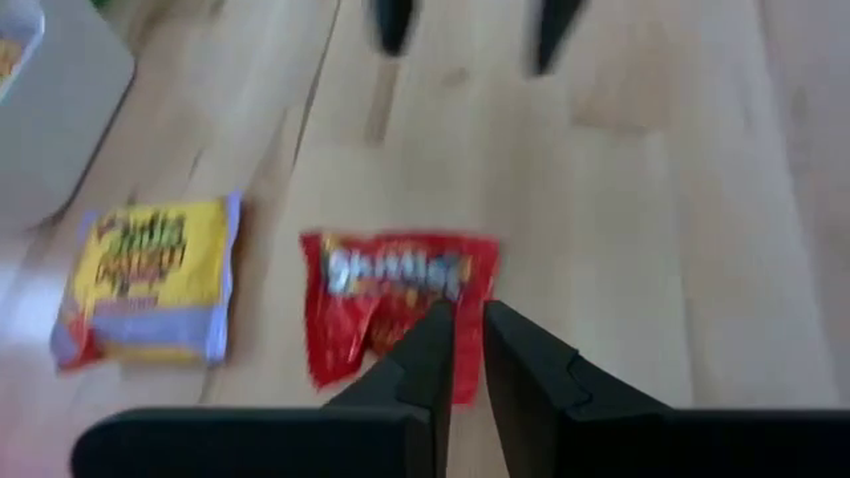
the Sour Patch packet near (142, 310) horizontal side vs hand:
left
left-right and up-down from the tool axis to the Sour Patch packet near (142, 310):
left 5.0 inches and down 1.2 inches
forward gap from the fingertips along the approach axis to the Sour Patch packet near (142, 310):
2.2 inches
